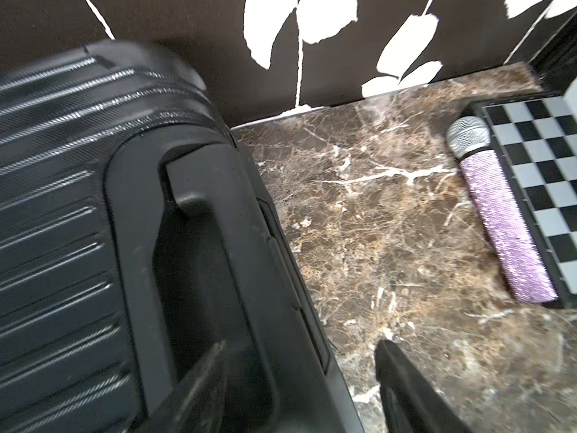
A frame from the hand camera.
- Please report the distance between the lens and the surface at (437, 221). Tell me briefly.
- That's 0.340 meters.
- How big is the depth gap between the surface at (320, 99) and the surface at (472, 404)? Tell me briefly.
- Something like 0.132 meters.
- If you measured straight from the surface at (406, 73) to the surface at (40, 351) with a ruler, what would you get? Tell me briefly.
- roughly 0.497 meters
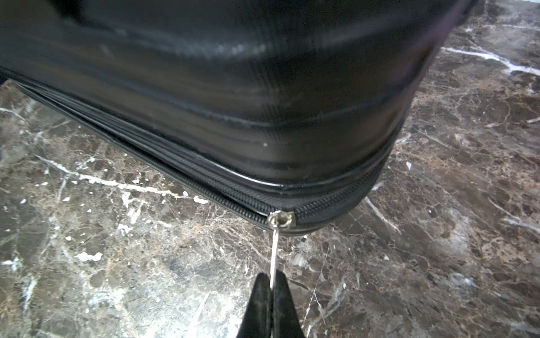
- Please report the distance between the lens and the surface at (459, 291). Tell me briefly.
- That's 0.155 meters.
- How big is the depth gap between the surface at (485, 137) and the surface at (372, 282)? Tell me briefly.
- Something like 0.041 meters.
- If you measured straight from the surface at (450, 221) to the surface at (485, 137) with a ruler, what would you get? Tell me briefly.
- roughly 0.107 meters
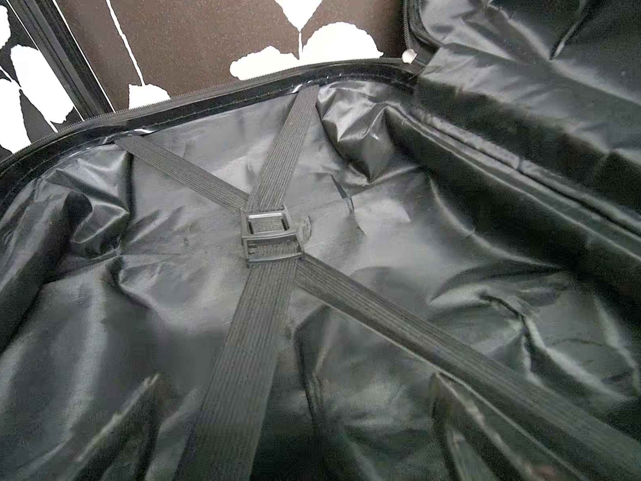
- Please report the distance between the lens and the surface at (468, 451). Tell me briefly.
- That's 0.085 meters.
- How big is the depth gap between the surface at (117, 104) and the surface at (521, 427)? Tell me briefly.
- Something like 0.232 meters.
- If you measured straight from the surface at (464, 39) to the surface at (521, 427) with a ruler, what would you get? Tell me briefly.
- roughly 0.272 meters
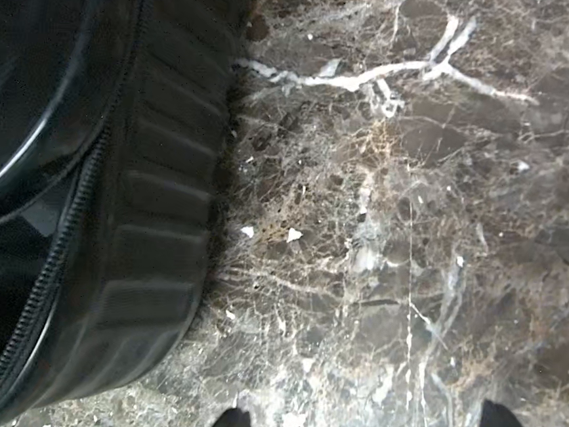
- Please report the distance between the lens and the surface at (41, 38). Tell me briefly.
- That's 0.139 meters.
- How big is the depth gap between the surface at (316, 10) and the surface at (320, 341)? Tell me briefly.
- Something like 0.033 meters.
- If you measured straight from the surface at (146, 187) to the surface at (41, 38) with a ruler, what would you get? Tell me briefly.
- roughly 0.065 meters
